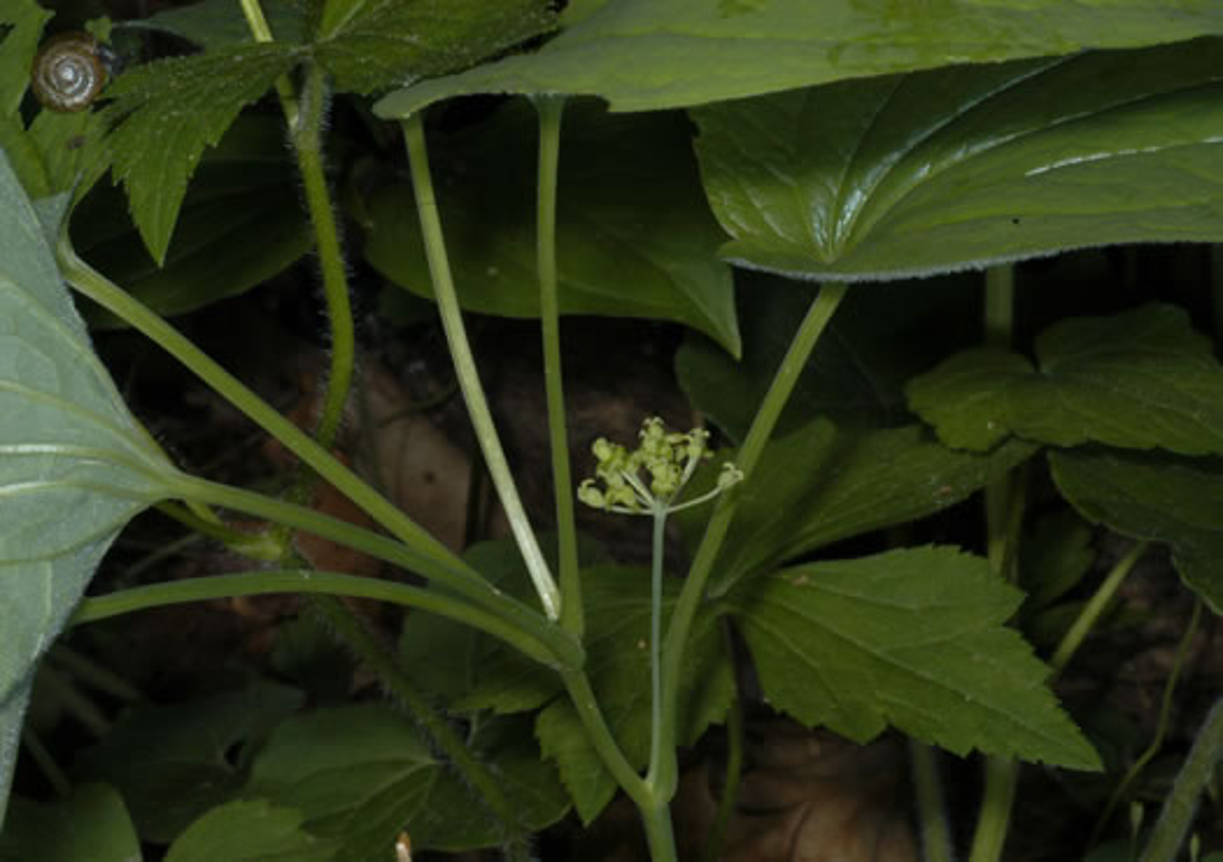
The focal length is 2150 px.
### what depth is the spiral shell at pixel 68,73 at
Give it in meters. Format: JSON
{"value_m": 0.351}

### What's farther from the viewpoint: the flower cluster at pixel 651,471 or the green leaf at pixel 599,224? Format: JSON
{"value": "green leaf"}

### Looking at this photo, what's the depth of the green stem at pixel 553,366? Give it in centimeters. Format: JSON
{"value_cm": 34.5}

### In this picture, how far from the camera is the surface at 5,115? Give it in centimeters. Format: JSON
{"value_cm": 34.9}

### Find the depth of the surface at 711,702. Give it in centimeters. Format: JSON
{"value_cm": 39.0}

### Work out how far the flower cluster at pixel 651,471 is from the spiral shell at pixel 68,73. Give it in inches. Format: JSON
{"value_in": 4.5}

